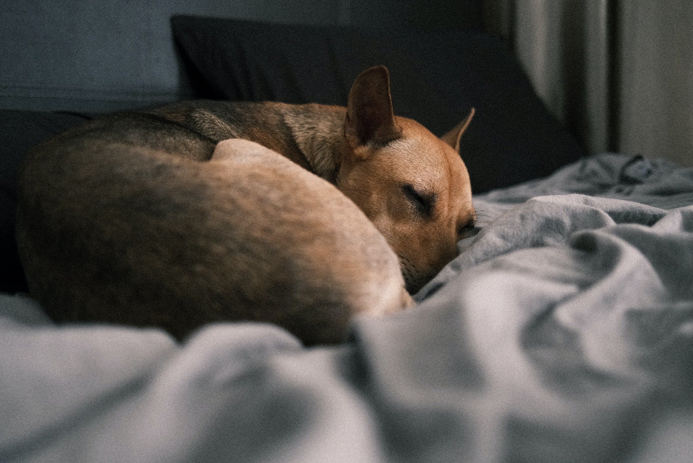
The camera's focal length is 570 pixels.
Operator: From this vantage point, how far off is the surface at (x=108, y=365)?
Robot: 55.0 cm
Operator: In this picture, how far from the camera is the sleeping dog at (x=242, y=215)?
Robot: 64.5 cm
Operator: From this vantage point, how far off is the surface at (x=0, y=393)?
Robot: 53.0 cm
